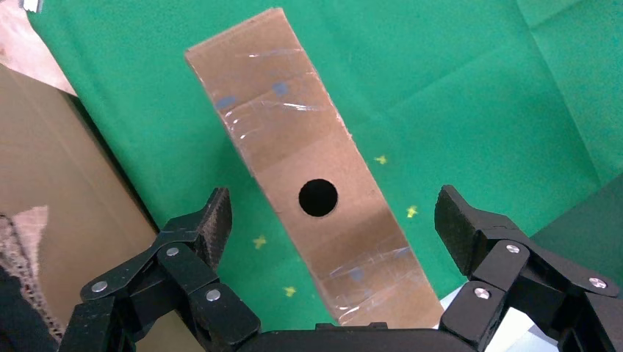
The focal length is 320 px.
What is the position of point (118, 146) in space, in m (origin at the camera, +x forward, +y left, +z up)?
(0.336, 0.205, 0.036)

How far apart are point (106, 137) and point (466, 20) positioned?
1.548 feet

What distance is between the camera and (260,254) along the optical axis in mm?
388

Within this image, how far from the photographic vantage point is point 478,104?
1.435 feet

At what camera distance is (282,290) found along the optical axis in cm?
39.9

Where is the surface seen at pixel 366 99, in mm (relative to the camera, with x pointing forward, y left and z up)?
(400, -68, 101)

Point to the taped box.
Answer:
(308, 183)

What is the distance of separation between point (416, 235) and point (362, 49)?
0.816ft

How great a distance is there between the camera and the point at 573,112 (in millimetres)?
477

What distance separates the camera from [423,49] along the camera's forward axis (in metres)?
0.42

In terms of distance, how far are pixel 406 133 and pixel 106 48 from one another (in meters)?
0.35

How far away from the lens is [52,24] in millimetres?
312

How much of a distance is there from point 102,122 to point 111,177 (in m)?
0.06

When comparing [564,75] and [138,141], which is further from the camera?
[564,75]

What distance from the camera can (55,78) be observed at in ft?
1.04

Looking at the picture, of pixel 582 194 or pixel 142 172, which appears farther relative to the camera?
pixel 582 194

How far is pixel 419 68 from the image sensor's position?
0.42 m
